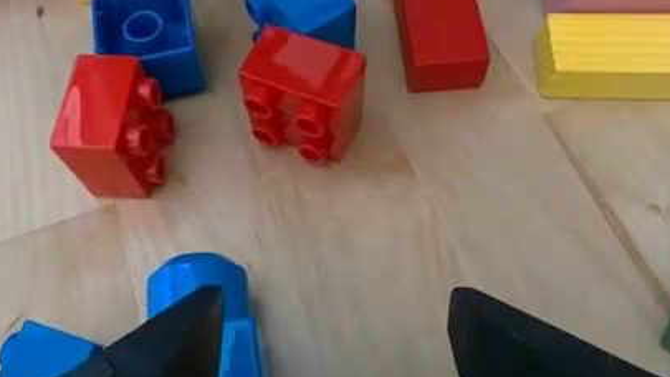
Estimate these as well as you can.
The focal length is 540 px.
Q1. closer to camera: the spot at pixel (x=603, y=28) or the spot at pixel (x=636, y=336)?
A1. That's the spot at pixel (x=636, y=336).

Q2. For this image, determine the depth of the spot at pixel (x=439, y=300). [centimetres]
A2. Approximately 15.4 centimeters.

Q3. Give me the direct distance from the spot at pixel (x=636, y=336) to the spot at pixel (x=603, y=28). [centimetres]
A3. Close to 9.5 centimeters.

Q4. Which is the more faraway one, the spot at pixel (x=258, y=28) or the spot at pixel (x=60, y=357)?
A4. The spot at pixel (x=258, y=28), I'd say.

